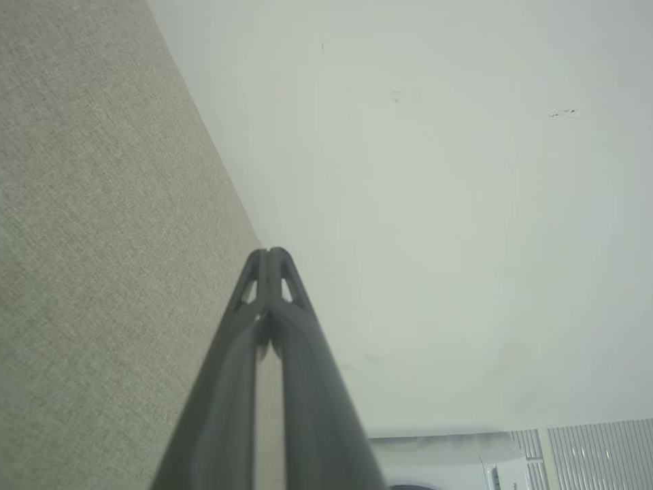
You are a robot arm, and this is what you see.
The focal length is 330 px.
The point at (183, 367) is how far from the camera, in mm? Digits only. 234
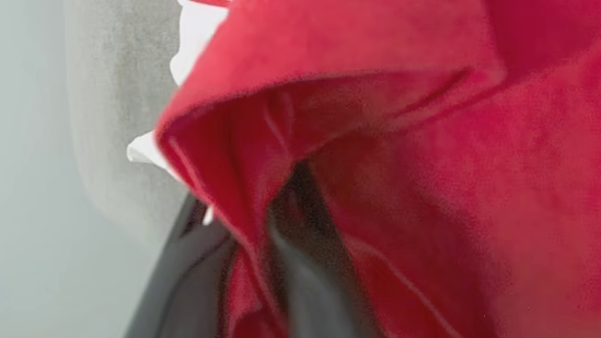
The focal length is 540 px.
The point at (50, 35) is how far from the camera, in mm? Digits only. 737
